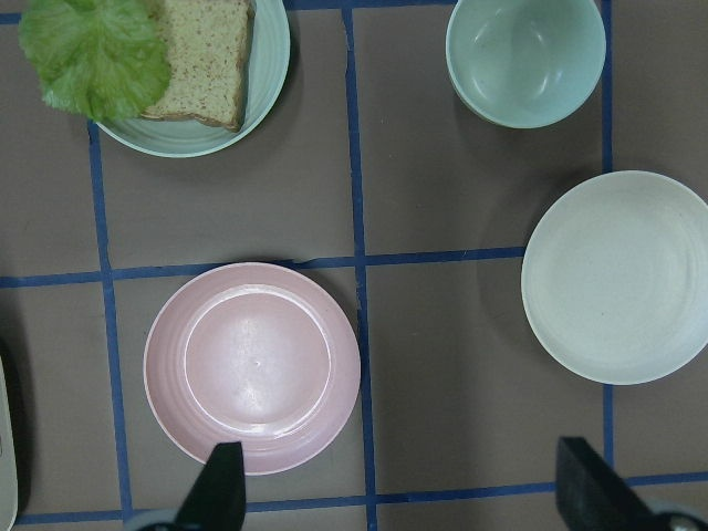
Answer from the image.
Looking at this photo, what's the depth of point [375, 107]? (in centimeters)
48.5cm
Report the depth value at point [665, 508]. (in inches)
20.6in
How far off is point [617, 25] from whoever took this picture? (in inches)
19.1in
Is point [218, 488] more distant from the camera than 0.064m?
yes
